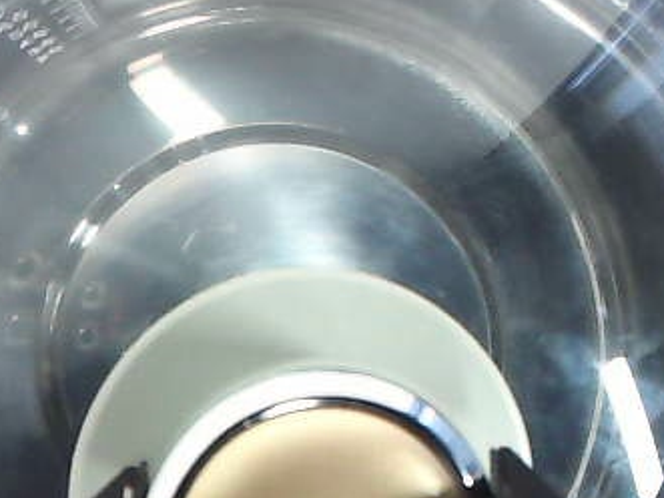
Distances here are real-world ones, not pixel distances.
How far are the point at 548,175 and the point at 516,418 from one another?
120mm

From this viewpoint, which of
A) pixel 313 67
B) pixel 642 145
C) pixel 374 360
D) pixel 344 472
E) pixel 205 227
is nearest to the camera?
pixel 344 472

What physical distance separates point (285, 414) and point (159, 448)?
24 millimetres

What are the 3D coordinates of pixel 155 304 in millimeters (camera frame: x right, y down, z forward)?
(-54, 17, 278)

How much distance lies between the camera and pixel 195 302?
0.140 metres

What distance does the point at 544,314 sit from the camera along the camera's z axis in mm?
278

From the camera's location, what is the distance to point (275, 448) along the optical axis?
0.111 m

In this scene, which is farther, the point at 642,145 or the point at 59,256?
the point at 59,256

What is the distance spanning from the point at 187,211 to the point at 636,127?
0.136 meters

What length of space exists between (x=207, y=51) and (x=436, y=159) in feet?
0.253

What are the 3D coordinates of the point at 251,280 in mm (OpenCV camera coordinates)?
(-12, 5, 139)

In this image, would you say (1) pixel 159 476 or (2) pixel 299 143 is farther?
(2) pixel 299 143

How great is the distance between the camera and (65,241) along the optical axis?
26.6cm

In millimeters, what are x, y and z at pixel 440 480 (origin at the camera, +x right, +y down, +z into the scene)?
(14, 29, 113)

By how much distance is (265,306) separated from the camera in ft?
0.444

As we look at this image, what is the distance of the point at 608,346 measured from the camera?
0.265m

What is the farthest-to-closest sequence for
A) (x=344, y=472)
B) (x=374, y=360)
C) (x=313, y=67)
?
(x=313, y=67)
(x=374, y=360)
(x=344, y=472)

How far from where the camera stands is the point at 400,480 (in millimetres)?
112

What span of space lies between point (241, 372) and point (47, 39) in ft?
0.360

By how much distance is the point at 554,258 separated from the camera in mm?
271

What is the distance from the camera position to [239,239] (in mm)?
284

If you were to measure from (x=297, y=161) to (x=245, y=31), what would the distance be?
0.185 feet

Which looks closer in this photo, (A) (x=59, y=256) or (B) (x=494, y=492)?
(B) (x=494, y=492)
